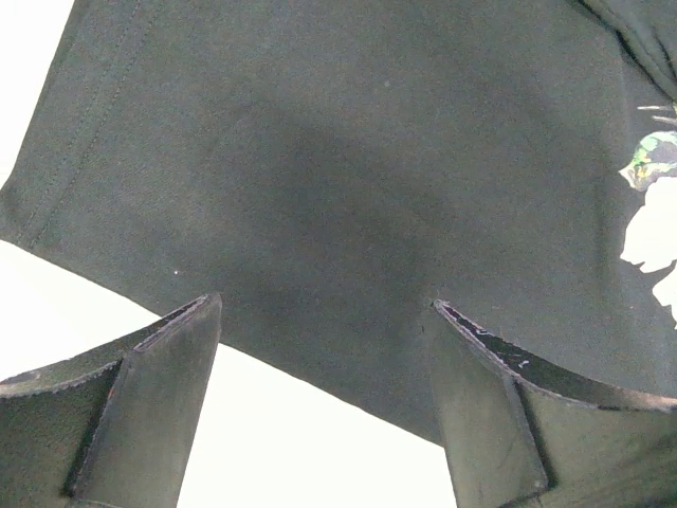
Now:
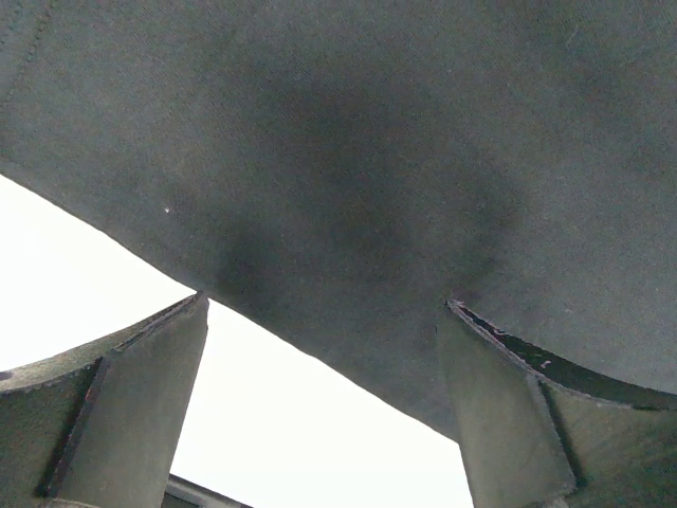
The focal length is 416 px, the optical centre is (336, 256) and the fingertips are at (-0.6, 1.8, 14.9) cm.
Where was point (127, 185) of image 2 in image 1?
[145, 257]
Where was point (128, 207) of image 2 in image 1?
[146, 275]
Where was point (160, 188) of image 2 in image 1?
[170, 257]
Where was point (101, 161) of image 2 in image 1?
[125, 241]
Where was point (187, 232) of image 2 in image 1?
[192, 287]
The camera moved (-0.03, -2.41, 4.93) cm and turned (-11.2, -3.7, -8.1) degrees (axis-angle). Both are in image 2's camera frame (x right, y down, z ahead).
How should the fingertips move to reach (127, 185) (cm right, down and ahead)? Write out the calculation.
In image 1: (145, 257)
Lens distortion: small
With the camera's turn undone = (145, 257) rotated by (11.2, 3.7, 8.1) degrees = (180, 151)
Shift in x = 180 - 127 = 53 px
Pixels from centre = 180 - 336 = -156 px
Depth = (focal length * move right - pixels from centre * move ahead) / shift = (416 * (-0.03) - (-156) * 4.93) / 53 = (-12.48 - (-769.08)) / 53 = 756.6 / 53 = 14.3 cm
Right of the camera = (x - centre x) * depth / focal length = (127 - 336) * 14.3 / 416 = -7.2 cm
Down from the camera = (y - centre y) * depth / focal length = (185 - 256) * 14.3 / 416 = -2.4 cm
Offset = (right, down, depth) - fingertips = (-7.2, -2.4, 14.3) - (-0.6, 1.8, 14.9) = (-6.6, -4.2, -0.6) cm
Between the fingers? no
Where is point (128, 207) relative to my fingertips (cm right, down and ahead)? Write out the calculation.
In image 1: (146, 275)
Lens distortion: small
With the camera's turn undone = (146, 275) rotated by (11.2, 3.7, 8.1) degrees = (180, 169)
Shift in x = 180 - 128 = 52 px
Pixels from centre = 180 - 336 = -156 px
Depth = (focal length * move right - pixels from centre * move ahead) / shift = (416 * (-0.03) - (-156) * 4.93) / 52 = (-12.48 - (-769.08)) / 52 = 756.6 / 52 = 14.6 cm
Right of the camera = (x - centre x) * depth / focal length = (128 - 336) * 14.6 / 416 = -7.3 cm
Down from the camera = (y - centre y) * depth / focal length = (207 - 256) * 14.6 / 416 = -1.7 cm
Offset = (right, down, depth) - fingertips = (-7.3, -1.7, 14.6) - (-0.6, 1.8, 14.9) = (-6.7, -3.5, -0.3) cm
Between the fingers? no
